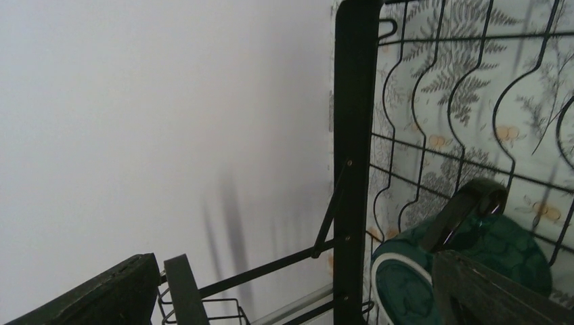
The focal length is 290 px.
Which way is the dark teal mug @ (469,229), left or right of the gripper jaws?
right
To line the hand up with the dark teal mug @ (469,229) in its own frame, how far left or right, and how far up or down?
right 12.1 centimetres, down 5.5 centimetres
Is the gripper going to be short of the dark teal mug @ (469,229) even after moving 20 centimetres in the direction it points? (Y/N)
N
